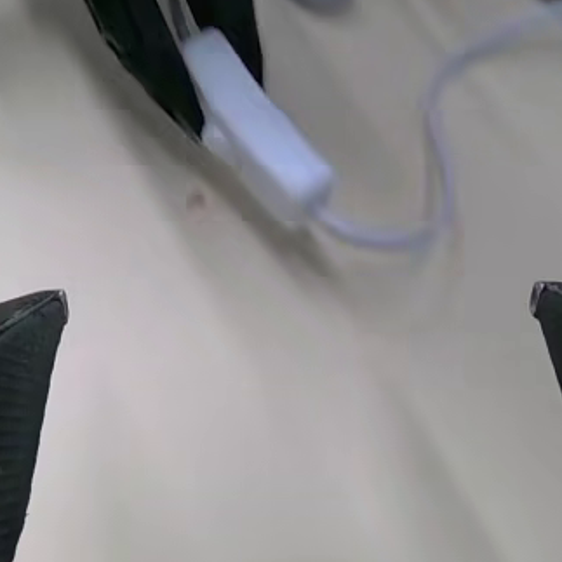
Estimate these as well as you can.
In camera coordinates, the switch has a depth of 7.6 in.
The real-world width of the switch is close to 0.9 in.
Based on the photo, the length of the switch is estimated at 2.4 in.
